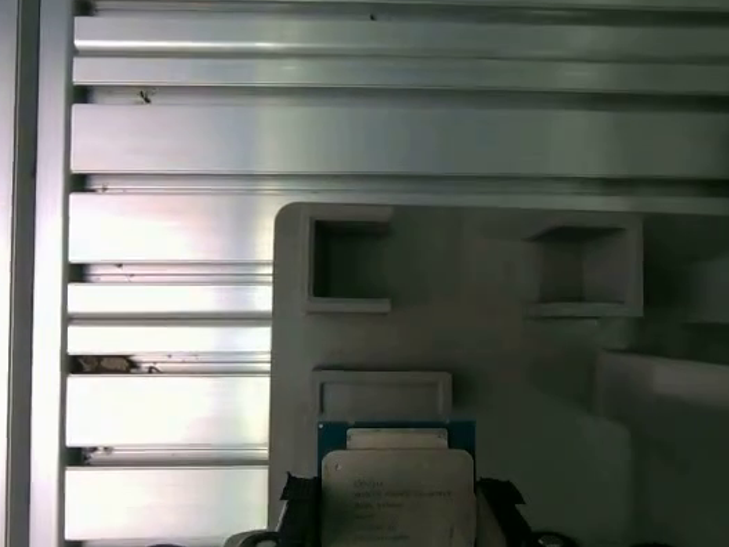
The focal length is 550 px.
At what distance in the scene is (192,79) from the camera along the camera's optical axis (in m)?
0.246

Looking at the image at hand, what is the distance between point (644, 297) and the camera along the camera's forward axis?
0.784 feet

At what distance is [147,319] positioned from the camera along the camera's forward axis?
239 millimetres

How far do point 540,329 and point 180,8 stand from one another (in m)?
0.215

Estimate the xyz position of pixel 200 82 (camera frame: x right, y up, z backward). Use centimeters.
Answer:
(-7.3, 8.5, -24.6)

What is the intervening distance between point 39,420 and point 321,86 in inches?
7.52

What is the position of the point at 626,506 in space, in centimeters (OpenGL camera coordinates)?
(11.4, -10.1, -23.3)

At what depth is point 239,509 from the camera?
0.233 meters

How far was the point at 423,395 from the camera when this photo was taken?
0.222m

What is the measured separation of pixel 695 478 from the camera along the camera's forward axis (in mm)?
235

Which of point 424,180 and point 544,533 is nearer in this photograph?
point 544,533

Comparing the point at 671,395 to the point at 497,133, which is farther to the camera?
the point at 497,133

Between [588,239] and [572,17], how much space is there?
0.107m

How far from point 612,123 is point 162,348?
0.226 m

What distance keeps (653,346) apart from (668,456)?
1.92 inches

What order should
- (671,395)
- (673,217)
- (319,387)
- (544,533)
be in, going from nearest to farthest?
(544,533) < (671,395) < (319,387) < (673,217)

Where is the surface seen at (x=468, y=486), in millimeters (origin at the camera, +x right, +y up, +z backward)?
(29, -59, -149)

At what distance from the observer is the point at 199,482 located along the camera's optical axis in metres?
0.233

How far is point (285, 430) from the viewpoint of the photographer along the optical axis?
22.9 cm

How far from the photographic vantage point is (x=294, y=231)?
236mm

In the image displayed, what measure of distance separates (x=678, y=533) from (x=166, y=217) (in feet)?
0.865

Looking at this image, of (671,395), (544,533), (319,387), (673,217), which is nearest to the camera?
(544,533)

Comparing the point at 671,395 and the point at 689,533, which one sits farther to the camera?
the point at 689,533
